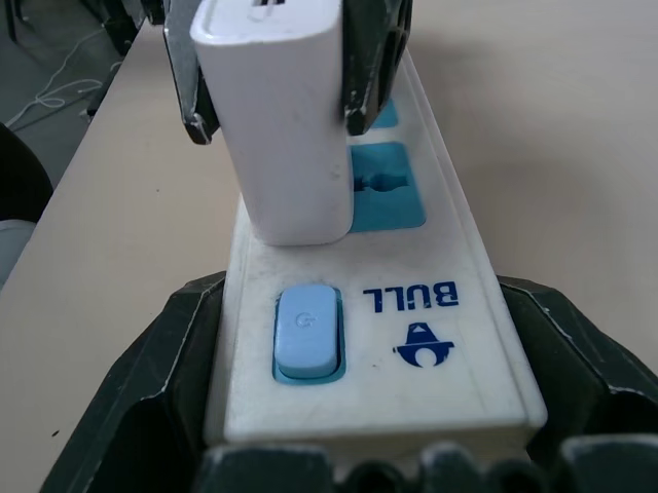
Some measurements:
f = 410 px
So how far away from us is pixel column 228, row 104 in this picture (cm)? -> 6.4 centimeters
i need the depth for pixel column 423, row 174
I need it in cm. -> 9.9 centimeters
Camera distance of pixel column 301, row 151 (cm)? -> 7.1 centimeters
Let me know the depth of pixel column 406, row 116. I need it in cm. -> 11.6 centimeters
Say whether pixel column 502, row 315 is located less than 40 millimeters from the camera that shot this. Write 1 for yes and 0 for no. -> 0
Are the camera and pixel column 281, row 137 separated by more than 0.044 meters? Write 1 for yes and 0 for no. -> 1
